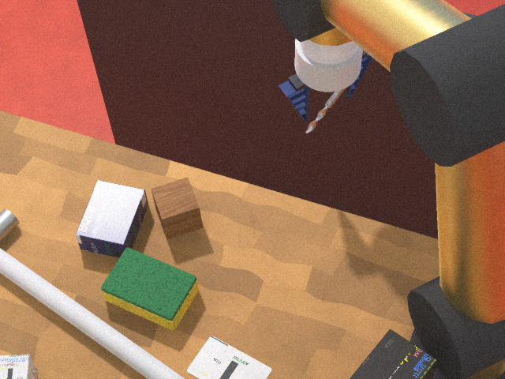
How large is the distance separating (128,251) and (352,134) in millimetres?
492

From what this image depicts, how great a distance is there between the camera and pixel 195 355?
139.1 cm

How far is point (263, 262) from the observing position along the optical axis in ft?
4.771

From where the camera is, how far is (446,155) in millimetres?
995

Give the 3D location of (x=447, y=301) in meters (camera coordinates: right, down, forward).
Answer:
(0.199, 0.114, 1.205)

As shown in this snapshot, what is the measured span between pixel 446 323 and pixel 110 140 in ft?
4.122

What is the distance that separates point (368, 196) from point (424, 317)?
0.681 meters

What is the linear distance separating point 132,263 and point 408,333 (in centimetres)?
33.9

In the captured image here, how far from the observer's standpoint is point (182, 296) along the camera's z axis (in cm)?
139.8

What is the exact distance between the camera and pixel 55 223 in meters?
1.504

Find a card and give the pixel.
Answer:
(226, 363)

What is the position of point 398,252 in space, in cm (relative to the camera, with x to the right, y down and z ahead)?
(18.0, 7.7, 145.1)

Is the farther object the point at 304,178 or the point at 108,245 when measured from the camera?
the point at 304,178

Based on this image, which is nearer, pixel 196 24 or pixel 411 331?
pixel 411 331

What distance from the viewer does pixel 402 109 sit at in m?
1.045

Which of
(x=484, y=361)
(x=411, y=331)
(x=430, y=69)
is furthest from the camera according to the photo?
(x=411, y=331)

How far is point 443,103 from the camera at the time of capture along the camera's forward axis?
0.954 meters

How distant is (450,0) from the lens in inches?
97.54
